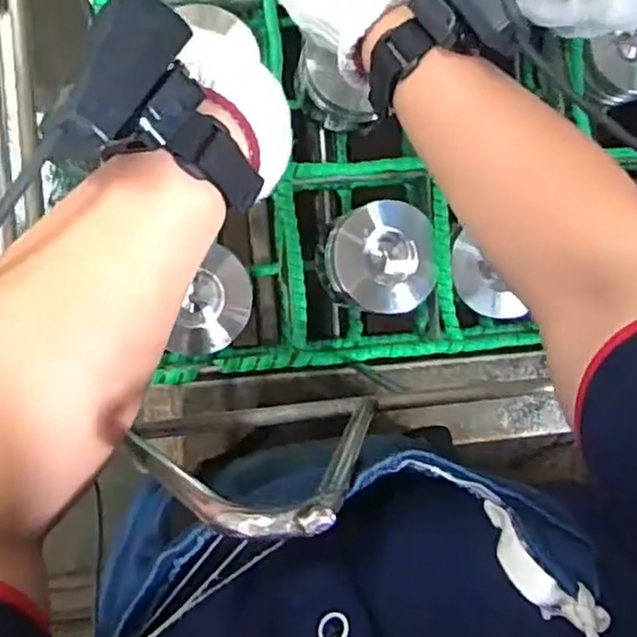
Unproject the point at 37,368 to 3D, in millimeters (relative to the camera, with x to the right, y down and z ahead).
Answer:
(-105, 19, 246)

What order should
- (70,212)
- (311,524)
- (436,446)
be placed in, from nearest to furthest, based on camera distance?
(311,524)
(70,212)
(436,446)

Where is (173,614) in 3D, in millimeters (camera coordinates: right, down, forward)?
(-51, 105, 237)

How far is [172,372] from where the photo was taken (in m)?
0.530

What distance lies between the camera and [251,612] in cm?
24.5

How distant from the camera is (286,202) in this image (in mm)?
534

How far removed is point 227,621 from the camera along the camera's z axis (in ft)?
0.798

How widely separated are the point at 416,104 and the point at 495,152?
5.5 cm

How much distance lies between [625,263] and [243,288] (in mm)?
312

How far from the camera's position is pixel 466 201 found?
36.6 centimetres

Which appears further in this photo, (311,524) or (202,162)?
(202,162)

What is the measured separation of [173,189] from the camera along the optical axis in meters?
0.279

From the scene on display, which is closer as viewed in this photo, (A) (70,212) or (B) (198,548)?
(B) (198,548)

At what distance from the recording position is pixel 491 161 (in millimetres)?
345

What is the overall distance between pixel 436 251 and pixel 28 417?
39.6cm

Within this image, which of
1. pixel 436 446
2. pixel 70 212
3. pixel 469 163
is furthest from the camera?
pixel 436 446

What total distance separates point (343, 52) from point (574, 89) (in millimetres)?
307

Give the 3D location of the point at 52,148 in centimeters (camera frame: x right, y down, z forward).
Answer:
(-9.9, -6.3, 24.4)

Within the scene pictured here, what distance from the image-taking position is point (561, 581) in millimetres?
223

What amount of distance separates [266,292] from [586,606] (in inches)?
18.04

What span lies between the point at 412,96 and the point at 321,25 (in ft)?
0.250

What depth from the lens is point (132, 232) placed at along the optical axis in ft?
0.887

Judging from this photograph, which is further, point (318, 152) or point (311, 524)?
point (318, 152)
